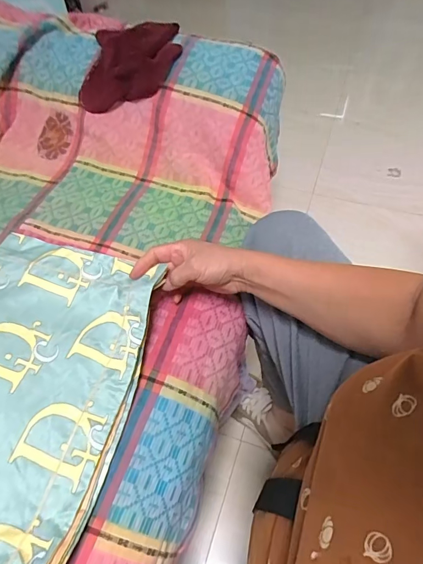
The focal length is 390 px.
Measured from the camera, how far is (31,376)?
0.475 meters

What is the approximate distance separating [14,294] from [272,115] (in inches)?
21.22

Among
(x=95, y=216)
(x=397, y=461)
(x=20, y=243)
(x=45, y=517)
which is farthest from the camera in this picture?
(x=95, y=216)

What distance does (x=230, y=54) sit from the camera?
70.8 cm

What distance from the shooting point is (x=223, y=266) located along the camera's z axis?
18.59 inches

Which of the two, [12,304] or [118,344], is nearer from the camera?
[118,344]

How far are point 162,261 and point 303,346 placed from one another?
0.215 metres

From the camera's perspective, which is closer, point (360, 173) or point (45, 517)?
point (45, 517)

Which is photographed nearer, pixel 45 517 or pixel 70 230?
pixel 45 517

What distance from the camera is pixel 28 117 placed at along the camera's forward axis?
0.733 m

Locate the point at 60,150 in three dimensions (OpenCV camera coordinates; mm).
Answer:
(-281, -245, 721)

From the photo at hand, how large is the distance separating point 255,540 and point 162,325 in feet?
0.891

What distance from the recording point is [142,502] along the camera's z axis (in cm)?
42.8

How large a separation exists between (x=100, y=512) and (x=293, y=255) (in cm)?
38.0

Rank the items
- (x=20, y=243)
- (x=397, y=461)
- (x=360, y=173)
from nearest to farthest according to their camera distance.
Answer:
1. (x=397, y=461)
2. (x=20, y=243)
3. (x=360, y=173)

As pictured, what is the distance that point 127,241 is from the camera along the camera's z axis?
0.604 metres

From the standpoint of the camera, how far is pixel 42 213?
0.638m

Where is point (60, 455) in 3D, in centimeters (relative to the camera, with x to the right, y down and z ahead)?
(-16.5, 19.0, 42.3)

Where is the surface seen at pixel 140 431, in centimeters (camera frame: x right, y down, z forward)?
(-8.4, 17.8, 46.1)

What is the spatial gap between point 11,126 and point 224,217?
46.3 centimetres

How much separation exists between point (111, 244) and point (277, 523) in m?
0.430

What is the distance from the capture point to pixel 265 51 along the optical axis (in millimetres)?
714

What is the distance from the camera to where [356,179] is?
4.153 ft
